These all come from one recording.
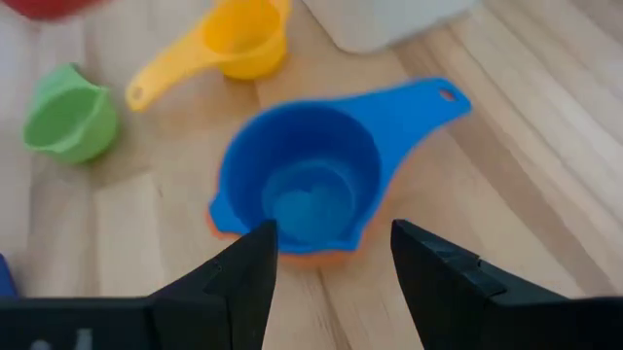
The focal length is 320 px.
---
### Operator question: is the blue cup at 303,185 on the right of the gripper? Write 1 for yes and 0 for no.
0

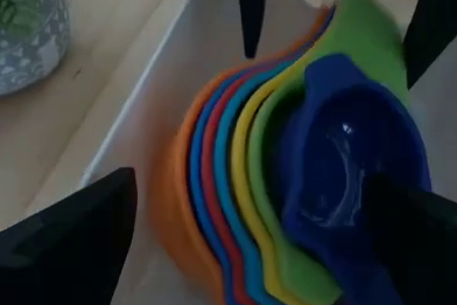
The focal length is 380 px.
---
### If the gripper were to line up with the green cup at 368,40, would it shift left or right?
Right.

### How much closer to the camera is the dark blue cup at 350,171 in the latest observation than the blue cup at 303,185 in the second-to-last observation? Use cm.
9.6 centimeters.

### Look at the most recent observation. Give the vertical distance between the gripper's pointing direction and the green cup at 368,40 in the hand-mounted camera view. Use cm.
3.9 centimeters up.

